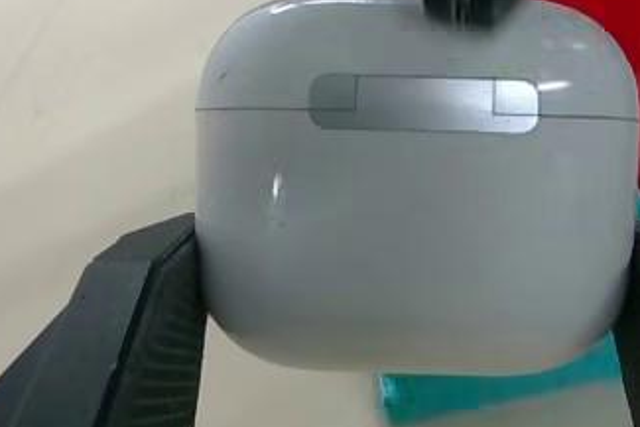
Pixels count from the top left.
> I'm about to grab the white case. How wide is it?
approx. 52 mm
